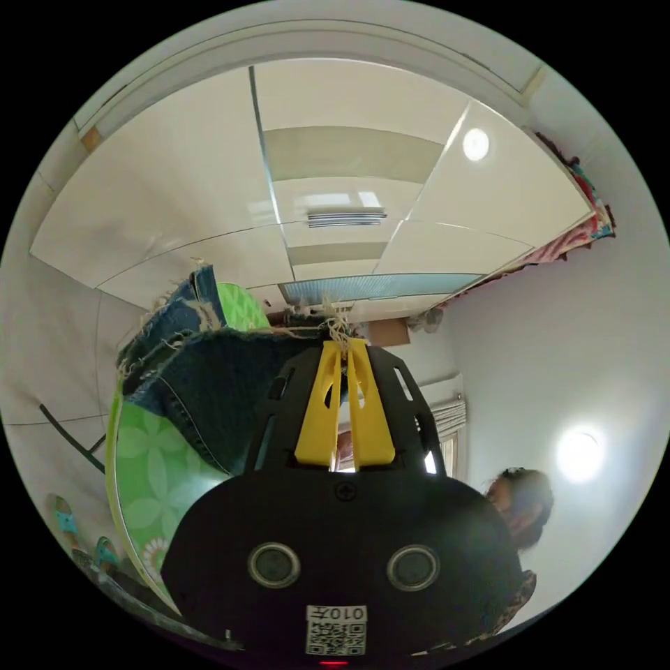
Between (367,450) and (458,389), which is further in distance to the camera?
(458,389)

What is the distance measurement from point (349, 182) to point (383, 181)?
0.291 feet

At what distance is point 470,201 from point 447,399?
3.015 m

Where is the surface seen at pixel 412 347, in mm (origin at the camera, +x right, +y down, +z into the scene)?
(1150, 70, 2861)

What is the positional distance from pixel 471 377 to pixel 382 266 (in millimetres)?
2448

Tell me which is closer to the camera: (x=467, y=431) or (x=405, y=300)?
(x=405, y=300)

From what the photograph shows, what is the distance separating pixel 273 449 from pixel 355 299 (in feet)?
4.857

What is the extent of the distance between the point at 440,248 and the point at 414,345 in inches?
88.72

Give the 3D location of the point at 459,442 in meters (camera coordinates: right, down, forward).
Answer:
(2.141, 1.743, 2.780)

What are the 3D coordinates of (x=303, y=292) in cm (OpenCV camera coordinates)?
(-20.6, -31.0, 117.0)

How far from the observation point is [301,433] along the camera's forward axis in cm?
6.9

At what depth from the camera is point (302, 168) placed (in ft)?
1.076

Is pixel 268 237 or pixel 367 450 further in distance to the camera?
pixel 268 237

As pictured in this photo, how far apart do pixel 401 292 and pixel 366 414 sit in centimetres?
151.3

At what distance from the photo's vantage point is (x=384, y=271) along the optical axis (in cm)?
101.2

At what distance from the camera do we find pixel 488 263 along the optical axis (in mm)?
941

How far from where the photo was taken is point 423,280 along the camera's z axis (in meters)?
1.232

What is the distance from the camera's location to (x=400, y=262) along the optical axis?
911 millimetres

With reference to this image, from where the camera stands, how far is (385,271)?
102.3 cm

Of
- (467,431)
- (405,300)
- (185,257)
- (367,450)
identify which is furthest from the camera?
(467,431)

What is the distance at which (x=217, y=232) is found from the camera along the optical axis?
46.8 cm

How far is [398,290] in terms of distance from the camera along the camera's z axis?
4.586 ft

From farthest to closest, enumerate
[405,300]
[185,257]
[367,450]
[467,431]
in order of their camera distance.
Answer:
[467,431] > [405,300] > [185,257] > [367,450]
